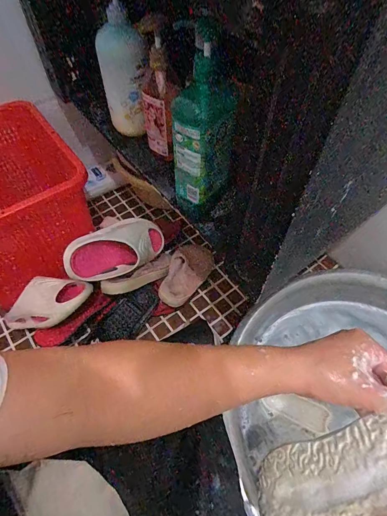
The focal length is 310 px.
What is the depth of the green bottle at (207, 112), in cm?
45.2
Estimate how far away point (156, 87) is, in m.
0.527
